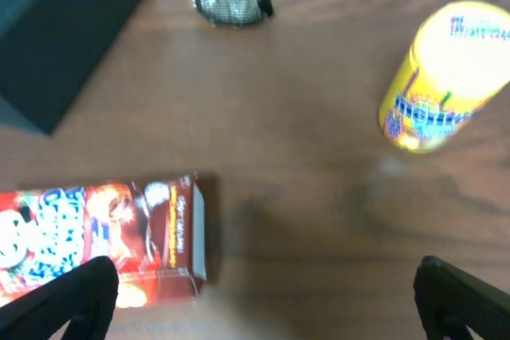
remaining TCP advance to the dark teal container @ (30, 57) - 15 cm
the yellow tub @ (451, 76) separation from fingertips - 15 cm
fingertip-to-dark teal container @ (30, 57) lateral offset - 17 cm left
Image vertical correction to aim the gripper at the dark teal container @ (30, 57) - Up
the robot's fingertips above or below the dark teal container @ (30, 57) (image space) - Below
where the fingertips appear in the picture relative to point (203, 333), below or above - Above
